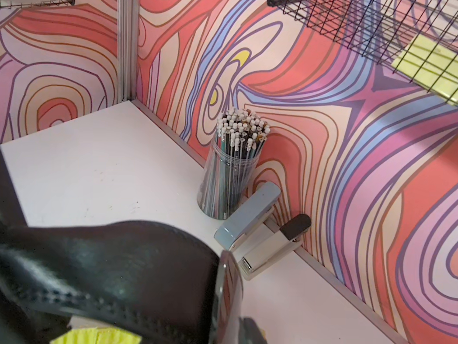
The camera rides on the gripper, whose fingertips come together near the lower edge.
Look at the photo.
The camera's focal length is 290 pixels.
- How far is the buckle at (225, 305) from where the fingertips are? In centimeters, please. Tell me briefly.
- The buckle at (225, 305) sits 1.2 centimeters from the gripper's fingertips.
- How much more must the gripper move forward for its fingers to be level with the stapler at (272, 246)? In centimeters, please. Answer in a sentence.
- In the pointing direction, the distance still to close between the jaws and the stapler at (272, 246) is 33.3 centimeters.
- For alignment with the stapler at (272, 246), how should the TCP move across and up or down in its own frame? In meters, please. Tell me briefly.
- You'd move 0.113 meters right and 0.251 meters down.
